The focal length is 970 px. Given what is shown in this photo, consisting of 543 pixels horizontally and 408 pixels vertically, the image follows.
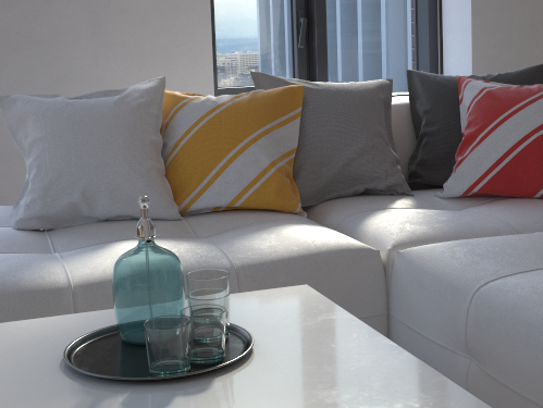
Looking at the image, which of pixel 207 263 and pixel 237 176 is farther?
pixel 237 176

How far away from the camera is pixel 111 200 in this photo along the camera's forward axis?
9.68ft

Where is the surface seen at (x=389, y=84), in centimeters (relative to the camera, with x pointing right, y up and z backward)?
(43, 44, -350)

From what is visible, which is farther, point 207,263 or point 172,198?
point 172,198

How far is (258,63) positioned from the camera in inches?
189

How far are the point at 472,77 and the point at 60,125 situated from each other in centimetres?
148

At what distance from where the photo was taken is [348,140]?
10.6 ft

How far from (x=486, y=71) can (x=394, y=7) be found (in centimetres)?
63

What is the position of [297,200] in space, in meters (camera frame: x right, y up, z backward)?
(0.08, 0.01, -3.05)

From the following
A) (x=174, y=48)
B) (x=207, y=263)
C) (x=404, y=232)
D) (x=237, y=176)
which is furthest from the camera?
(x=174, y=48)

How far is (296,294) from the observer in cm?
205

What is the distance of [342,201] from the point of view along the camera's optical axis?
3.17 meters

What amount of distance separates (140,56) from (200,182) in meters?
1.28

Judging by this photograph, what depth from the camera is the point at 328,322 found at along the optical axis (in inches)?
72.5

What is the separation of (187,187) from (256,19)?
1921 millimetres

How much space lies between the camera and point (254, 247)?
2599 millimetres

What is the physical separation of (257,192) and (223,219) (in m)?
0.14

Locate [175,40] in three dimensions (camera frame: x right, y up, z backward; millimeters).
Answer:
(-416, 710, -4174)

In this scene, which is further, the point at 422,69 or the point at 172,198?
the point at 422,69

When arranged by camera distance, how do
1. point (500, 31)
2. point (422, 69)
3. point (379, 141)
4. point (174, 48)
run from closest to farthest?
point (379, 141)
point (174, 48)
point (500, 31)
point (422, 69)

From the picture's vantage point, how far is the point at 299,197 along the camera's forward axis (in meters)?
3.08

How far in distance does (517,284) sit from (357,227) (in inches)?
30.9

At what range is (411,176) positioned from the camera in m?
3.44
